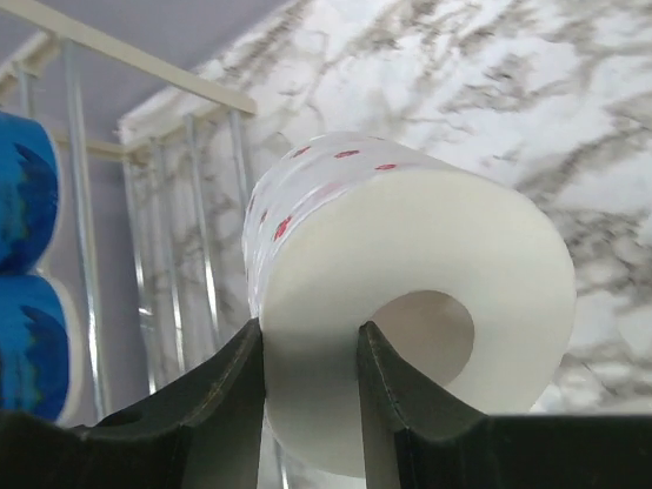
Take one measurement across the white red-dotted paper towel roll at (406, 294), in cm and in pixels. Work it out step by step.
Physical size ≈ 9.3 cm
Edge pixels: (260, 318), (572, 268)
Size in the image = √((572 - 260)² + (318 - 268)²) = 316 px
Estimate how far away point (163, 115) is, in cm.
53.9
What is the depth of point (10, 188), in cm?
27.4
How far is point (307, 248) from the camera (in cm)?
12.3
